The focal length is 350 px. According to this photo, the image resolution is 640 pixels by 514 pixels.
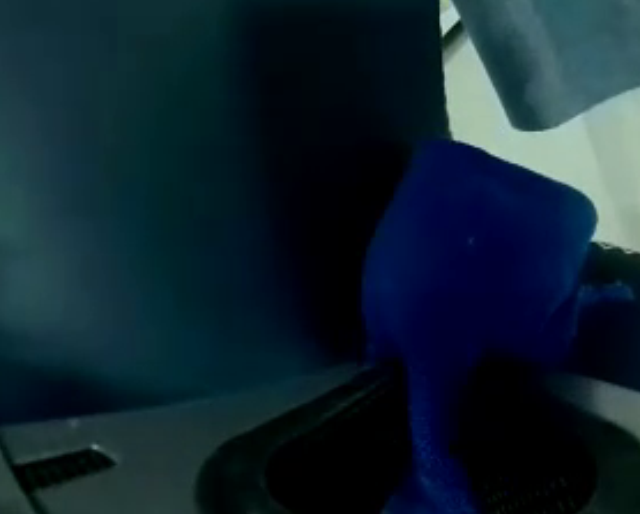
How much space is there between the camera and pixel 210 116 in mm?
119

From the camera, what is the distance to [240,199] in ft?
0.436

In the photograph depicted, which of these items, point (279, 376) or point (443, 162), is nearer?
point (443, 162)

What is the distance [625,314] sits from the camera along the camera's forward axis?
115mm

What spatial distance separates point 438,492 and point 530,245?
9.1 centimetres

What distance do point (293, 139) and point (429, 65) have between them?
6.5 centimetres

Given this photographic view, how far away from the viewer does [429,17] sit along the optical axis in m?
0.115

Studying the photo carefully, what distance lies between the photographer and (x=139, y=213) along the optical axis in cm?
12.6

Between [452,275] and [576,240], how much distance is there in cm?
4.8

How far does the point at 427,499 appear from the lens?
4.33 inches

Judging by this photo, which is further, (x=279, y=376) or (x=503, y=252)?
(x=279, y=376)

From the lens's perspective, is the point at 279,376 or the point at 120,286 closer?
the point at 120,286

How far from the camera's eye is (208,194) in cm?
12.9

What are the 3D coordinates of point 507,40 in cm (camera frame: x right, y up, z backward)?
(8.8, 10.7, -13.2)

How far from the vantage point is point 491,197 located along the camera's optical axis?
0.364 feet

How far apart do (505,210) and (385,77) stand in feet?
0.233

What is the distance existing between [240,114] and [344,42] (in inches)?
1.83

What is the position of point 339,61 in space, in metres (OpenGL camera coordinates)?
(0.004, 0.072, -0.118)

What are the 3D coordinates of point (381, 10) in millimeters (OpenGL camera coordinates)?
(18, 93, -110)

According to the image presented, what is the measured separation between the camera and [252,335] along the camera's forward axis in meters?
0.154
